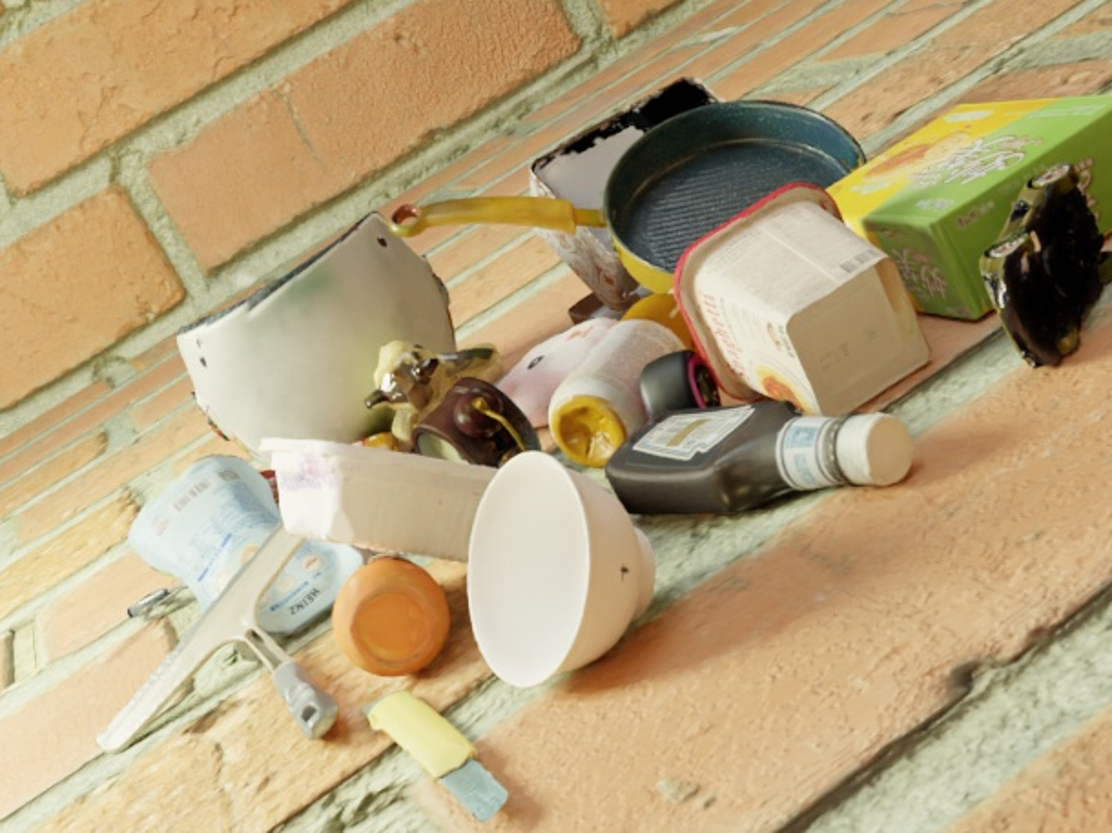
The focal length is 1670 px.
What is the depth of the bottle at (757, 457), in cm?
91.4
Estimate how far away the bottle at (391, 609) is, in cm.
99.9
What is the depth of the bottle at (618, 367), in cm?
113.4
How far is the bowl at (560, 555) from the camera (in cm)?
85.0
